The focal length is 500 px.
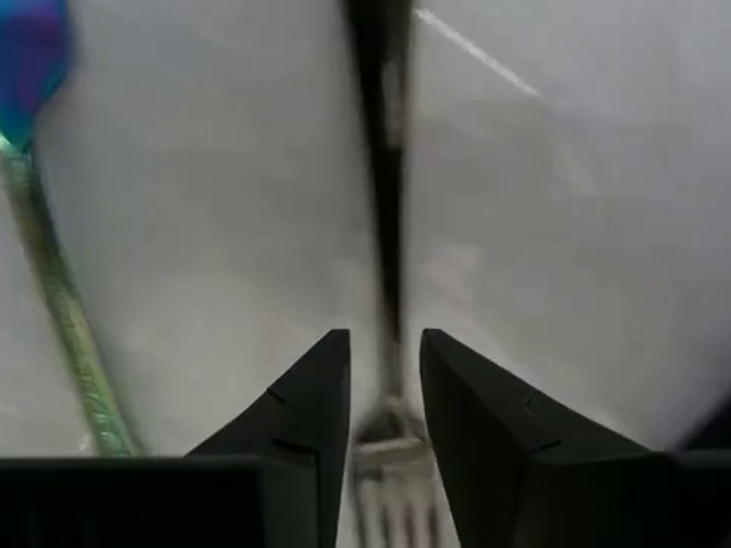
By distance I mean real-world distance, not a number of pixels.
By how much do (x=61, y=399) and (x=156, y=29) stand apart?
0.10 meters

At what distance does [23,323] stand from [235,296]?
2.02 inches

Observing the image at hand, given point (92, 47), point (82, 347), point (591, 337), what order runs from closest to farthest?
point (92, 47) < point (82, 347) < point (591, 337)

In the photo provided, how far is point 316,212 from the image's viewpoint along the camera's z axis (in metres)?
0.11

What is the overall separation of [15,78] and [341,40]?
2.38 inches

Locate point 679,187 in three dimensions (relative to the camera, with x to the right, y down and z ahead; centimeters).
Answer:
(7.7, -2.1, 12.4)

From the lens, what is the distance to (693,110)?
11.6 centimetres

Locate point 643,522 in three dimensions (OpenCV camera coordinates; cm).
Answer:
(2.4, 2.1, 4.3)

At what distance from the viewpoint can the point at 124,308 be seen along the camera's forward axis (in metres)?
0.12

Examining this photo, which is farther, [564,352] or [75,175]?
[564,352]

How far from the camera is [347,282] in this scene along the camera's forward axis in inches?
4.86

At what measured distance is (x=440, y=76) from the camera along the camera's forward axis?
0.347 ft

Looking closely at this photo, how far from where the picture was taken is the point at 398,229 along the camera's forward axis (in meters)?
0.12

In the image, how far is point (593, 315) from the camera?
5.43 inches

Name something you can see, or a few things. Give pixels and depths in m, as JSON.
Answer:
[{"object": "black fork", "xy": [383, 198], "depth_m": 0.115}, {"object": "iridescent fork", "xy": [25, 181], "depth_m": 0.099}]

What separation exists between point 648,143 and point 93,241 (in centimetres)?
13.0

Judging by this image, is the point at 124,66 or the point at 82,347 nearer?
the point at 124,66

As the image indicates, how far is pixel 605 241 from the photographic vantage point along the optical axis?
128 mm
